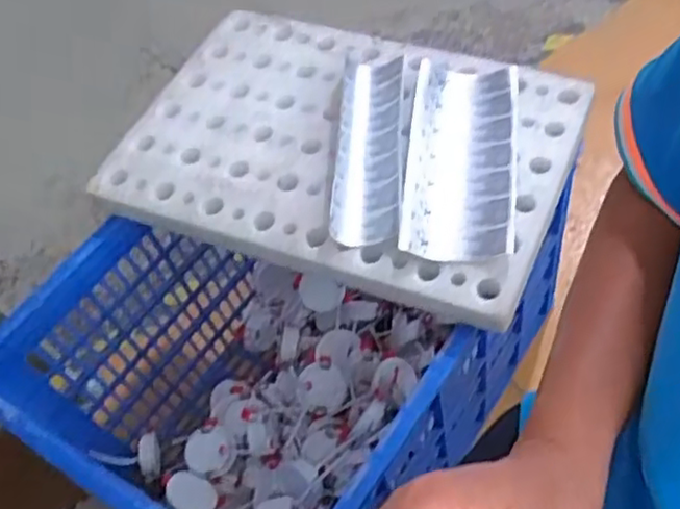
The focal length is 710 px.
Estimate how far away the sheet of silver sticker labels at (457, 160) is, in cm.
87.5
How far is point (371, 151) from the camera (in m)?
0.877
